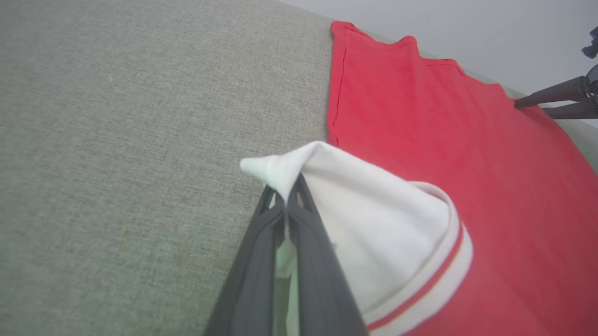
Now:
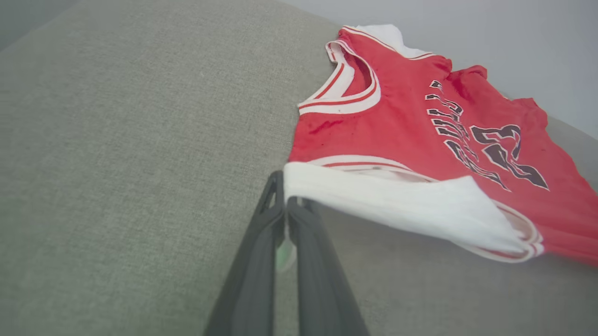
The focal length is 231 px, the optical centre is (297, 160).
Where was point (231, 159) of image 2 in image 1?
[125, 210]
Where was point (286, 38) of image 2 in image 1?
[245, 29]
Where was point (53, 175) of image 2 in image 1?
out of view
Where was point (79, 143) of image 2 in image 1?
out of view
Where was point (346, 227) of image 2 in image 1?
hidden
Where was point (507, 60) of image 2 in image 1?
[515, 55]
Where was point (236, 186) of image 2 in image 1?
[126, 258]
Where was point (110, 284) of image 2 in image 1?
out of view
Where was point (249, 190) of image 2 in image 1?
[148, 263]
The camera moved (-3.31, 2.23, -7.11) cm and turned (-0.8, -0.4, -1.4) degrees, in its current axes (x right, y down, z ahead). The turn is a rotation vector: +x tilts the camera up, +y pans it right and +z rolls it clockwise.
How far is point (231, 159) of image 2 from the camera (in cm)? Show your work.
In image 1: (125, 210)
Lens distortion: small
Without the rotation = (125, 210) rotated by (0.8, 0.4, 1.4) degrees = (127, 202)
Disparity in x = 127 - 231 = -104 px
Pixels from centre = 127 - 297 = -170 px
Depth = (focal length * move right - pixels from centre * move ahead) / disparity = (231 * (-3.31) - (-170) * (-7.11)) / (-104) = (-764.61 - 1208.7) / (-104) = -1973.31 / (-104) = 19.0 cm
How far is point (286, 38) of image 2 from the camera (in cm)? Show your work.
In image 1: (245, 29)
Lens distortion: small
Without the rotation = (245, 29) rotated by (0.8, 0.4, 1.4) degrees = (250, 24)
Disparity in x = 250 - 286 = -36 px
Pixels from centre = 250 - 297 = -47 px
Depth = (focal length * move right - pixels from centre * move ahead) / disparity = (231 * (-3.31) - (-47) * (-7.11)) / (-36) = (-764.61 - 334.17) / (-36) = -1098.78 / (-36) = 30.5 cm
